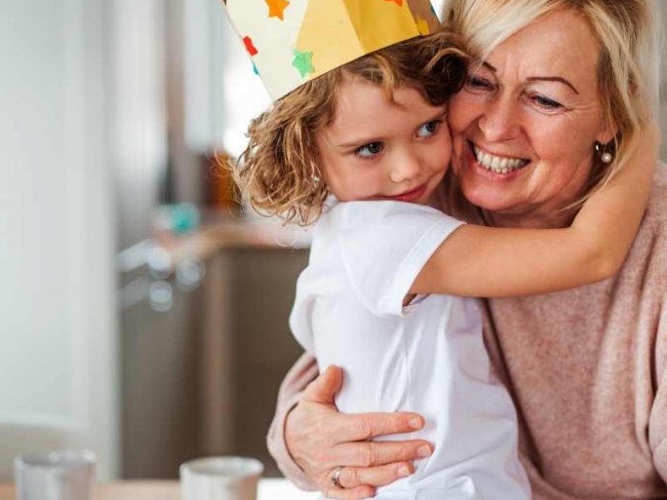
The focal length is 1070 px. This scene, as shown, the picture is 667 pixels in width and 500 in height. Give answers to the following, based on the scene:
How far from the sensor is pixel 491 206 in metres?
1.34

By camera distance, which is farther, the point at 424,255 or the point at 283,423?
the point at 283,423

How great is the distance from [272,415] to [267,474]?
57cm

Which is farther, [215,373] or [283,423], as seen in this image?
[215,373]

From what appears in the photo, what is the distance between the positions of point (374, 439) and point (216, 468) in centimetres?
25

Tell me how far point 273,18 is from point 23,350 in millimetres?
1968

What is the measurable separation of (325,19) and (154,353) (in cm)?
260

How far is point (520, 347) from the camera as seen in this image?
1.41m

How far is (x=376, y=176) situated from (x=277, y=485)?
616 mm

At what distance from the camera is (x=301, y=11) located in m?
1.21

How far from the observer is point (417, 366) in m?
1.24

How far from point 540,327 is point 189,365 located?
3235mm

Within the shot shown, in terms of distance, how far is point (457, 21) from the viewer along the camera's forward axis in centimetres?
133

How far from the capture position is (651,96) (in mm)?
1358

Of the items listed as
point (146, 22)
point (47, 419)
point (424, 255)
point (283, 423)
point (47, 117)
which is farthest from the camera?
point (146, 22)

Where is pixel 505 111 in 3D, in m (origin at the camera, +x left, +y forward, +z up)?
(-0.21, 1.28, 0.17)

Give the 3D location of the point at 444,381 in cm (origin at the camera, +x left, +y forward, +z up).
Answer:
(-13, 123, -15)

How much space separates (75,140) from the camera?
2.94 meters

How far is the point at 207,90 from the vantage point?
5586mm

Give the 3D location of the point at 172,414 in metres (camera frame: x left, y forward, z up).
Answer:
(0.61, 4.08, -0.62)

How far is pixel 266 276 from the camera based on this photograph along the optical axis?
15.8 feet

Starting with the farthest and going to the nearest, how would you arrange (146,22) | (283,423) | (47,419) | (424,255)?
(146,22) > (47,419) > (283,423) > (424,255)

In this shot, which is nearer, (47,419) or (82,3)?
(47,419)
